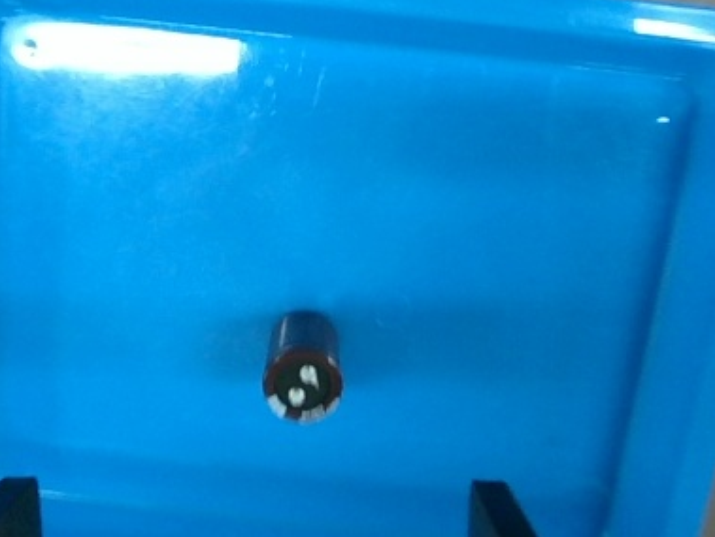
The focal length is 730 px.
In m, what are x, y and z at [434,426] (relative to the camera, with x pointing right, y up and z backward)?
(0.034, -0.071, -0.334)

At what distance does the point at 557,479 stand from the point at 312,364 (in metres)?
0.144

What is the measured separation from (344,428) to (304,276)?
7.3cm

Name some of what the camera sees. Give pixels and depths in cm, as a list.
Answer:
- tray floor (259, 200): 30.2 cm

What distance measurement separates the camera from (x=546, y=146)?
0.304 metres

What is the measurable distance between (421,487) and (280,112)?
181mm

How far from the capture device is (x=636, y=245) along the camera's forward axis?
318mm

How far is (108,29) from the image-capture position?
0.914 ft

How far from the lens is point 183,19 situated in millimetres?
276

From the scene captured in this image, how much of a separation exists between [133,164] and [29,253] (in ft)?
0.196

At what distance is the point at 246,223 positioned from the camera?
0.997 feet

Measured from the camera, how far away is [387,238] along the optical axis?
31.0 cm

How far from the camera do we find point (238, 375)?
32.2 cm

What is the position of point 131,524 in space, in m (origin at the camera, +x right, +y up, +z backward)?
(-0.103, -0.116, -0.327)

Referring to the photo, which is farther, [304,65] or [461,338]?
[461,338]

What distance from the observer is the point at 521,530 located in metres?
0.132

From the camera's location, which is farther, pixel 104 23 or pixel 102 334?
pixel 102 334

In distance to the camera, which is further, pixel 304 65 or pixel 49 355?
pixel 49 355
